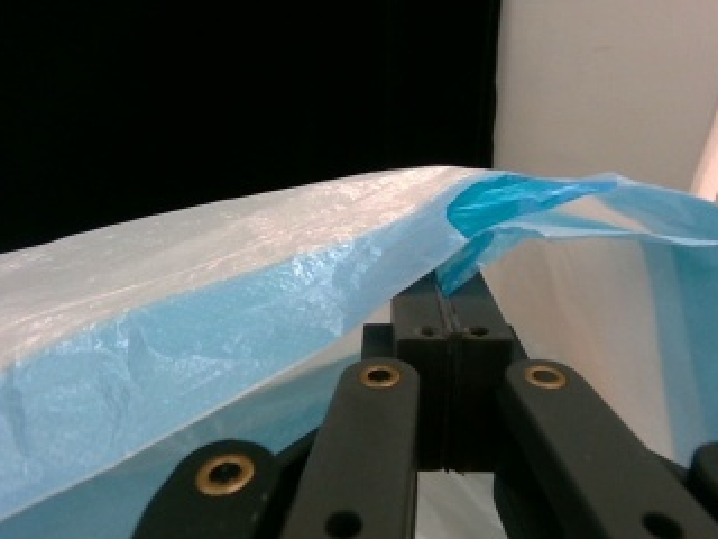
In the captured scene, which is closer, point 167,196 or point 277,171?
point 167,196

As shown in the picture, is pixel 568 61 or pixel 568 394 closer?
pixel 568 394

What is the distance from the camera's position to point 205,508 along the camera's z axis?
50 mm

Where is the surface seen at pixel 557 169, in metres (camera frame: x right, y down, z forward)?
(0.732, -0.368, 1.751)

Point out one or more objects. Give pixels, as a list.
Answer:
- bag (250, 293)

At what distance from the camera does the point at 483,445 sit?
8.0 centimetres

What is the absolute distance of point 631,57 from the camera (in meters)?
1.466

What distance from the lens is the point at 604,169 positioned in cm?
164.7

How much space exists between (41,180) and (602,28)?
1601mm

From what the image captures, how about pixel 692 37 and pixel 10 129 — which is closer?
pixel 10 129

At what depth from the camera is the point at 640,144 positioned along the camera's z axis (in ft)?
5.084

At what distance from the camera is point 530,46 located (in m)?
1.642

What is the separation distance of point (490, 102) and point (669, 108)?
58.1 cm

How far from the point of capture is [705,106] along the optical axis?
4.600 feet

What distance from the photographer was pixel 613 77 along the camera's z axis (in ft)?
4.978

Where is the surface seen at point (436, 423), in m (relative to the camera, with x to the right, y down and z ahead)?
(0.013, 0.026, 0.081)

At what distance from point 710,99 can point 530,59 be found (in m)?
0.574

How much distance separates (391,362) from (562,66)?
181.6cm
